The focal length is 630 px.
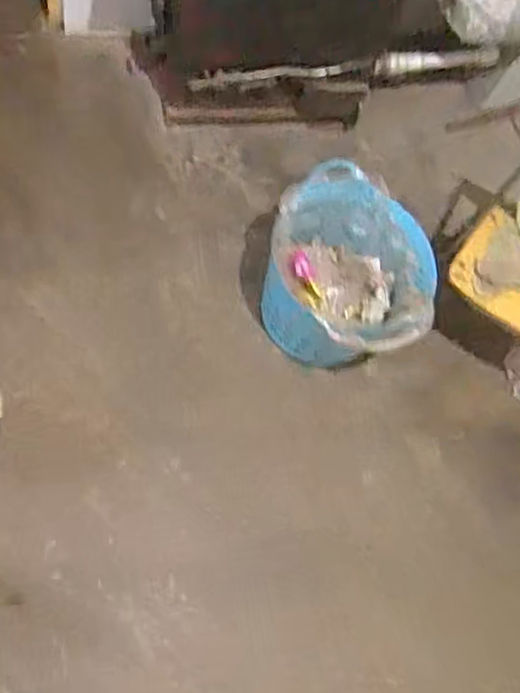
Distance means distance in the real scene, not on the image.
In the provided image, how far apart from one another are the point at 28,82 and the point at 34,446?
1.367m

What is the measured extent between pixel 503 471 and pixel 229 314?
72.2cm

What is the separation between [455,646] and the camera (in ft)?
4.500

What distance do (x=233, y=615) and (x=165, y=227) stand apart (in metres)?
0.953

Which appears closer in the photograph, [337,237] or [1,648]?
[1,648]

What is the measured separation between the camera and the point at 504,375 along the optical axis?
161.7cm

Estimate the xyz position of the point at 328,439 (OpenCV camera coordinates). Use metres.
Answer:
(0.141, 0.203, 1.474)

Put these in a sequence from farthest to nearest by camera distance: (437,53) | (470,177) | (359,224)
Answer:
(470,177), (437,53), (359,224)

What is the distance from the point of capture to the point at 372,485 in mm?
1481

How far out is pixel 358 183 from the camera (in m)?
1.415

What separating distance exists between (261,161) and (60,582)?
51.45 inches

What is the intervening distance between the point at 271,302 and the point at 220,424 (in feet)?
1.001

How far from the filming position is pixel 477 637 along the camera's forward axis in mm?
1401

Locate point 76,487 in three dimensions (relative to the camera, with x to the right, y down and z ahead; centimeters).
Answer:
(-39.3, 29.5, 131.8)

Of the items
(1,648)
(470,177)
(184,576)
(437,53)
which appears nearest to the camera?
(1,648)

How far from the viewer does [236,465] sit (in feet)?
4.495

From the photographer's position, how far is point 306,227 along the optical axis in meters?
1.498

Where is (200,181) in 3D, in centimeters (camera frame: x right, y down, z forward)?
(-17.0, -45.6, 170.4)

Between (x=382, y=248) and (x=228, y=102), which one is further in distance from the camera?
(x=228, y=102)

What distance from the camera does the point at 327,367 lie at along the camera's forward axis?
153.2cm

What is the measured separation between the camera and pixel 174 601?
1292 mm

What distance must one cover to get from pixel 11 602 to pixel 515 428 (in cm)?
117.7

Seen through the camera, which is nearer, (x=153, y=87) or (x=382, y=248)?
(x=382, y=248)
